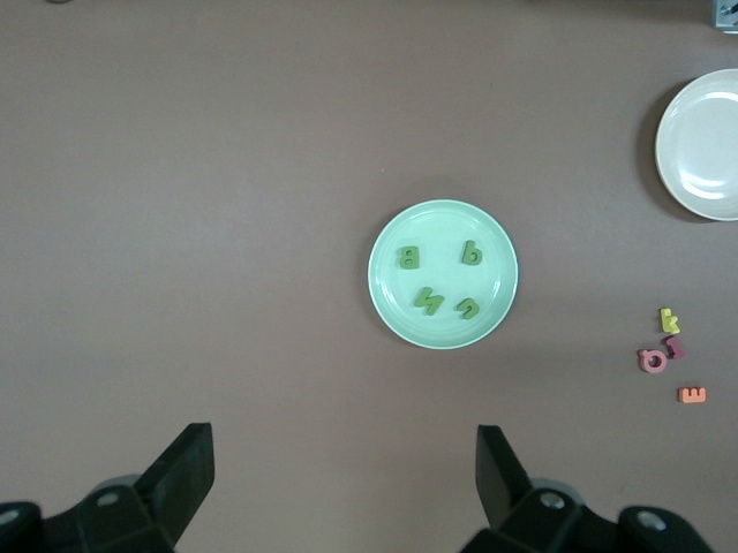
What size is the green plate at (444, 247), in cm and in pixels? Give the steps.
Actual span ≈ 20.0 cm
Opposite edges: (442, 199), (442, 348)
Span in pixels = 348 - 199 = 149 px
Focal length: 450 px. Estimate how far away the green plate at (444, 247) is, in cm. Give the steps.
Distance from the camera = focal length · actual span / span in pixels = 450 · 20.0 / 149 = 60.4 cm
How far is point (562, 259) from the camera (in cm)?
62.3
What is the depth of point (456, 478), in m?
0.637
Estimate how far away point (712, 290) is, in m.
0.627
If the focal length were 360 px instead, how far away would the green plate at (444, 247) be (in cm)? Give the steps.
Distance from the camera = focal length · actual span / span in pixels = 360 · 20.0 / 149 = 48.3 cm
